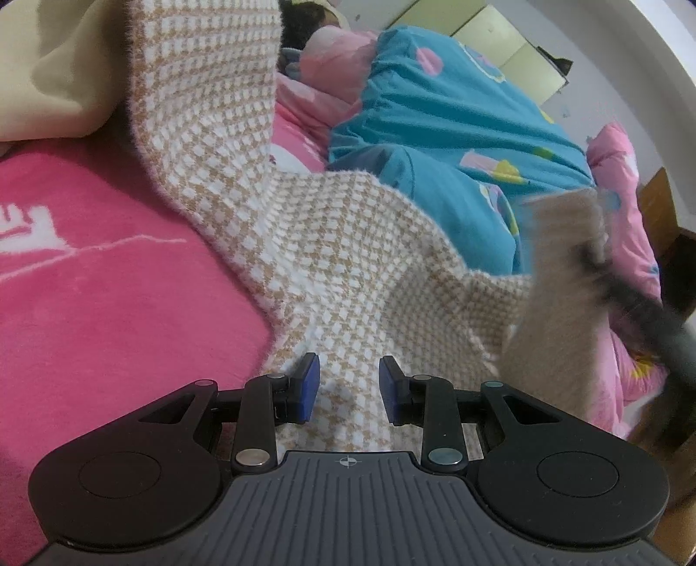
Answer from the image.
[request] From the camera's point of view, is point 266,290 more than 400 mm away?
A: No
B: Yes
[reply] A
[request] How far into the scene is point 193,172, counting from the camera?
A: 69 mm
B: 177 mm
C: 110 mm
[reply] B
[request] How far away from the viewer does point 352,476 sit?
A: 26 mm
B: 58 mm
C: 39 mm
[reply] B
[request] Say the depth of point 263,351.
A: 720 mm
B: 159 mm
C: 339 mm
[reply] B
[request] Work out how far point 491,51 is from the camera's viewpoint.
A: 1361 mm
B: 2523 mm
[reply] A
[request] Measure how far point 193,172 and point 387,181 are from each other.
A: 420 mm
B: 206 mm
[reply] B
